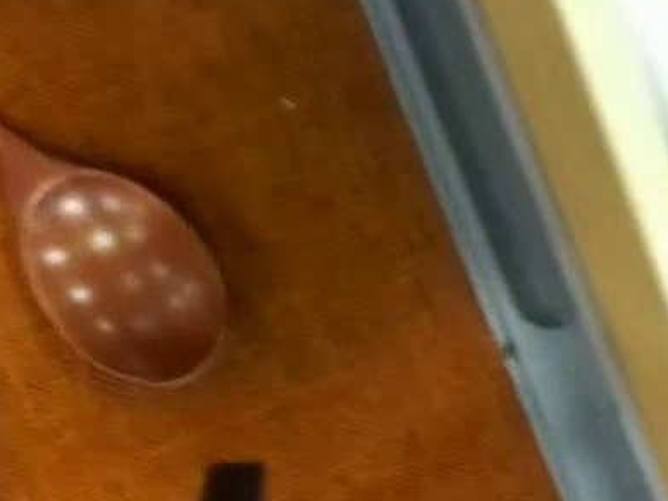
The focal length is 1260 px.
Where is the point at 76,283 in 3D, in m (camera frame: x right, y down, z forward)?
(-0.062, 0.008, 0.307)

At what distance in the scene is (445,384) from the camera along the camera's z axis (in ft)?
1.09

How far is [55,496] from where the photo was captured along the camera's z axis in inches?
12.74

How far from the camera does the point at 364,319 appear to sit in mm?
329

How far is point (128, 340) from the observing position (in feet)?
1.01

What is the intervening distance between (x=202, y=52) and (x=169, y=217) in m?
0.04

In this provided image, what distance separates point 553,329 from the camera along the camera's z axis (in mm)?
327

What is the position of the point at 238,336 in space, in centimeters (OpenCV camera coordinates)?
(-2.4, 2.2, 32.6)

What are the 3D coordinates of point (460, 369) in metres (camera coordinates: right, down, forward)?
(0.034, 0.032, 0.333)

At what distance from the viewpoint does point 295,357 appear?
12.91 inches

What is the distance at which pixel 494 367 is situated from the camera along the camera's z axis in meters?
0.33

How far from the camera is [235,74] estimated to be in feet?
1.06

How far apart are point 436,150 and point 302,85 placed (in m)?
0.04

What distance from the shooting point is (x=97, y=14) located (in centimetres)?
32.0
